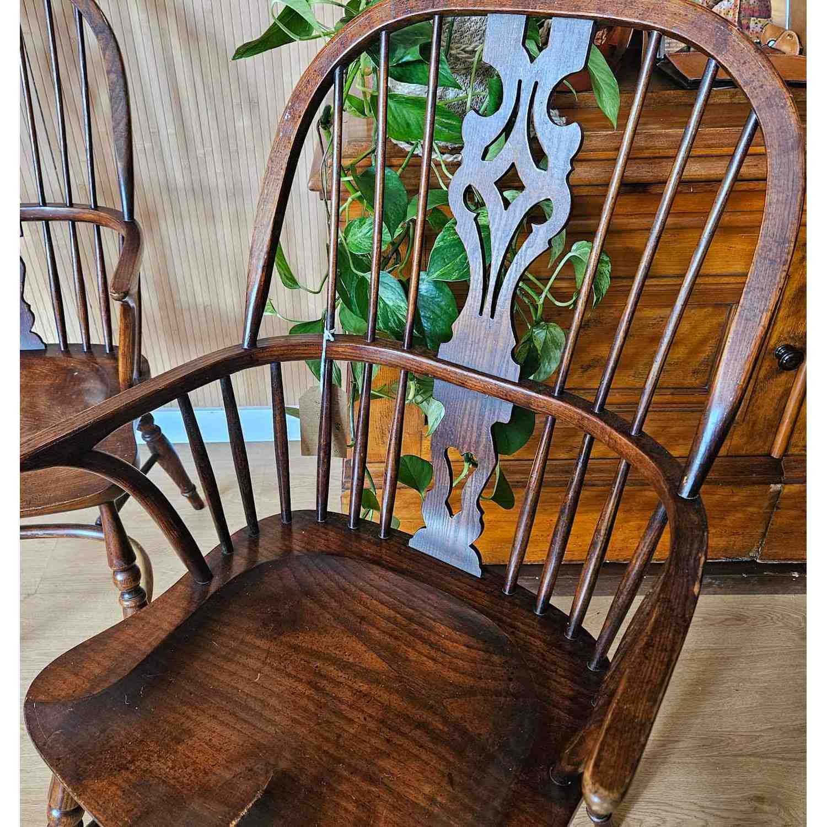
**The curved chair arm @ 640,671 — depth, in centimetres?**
roughly 93.9 cm

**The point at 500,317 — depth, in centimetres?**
roughly 127.6 cm

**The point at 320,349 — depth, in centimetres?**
roughly 134.8 cm

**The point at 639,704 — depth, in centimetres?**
roughly 91.7 cm

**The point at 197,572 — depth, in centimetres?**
roughly 131.3 cm

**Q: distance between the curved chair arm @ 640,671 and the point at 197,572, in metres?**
roughly 0.572 m

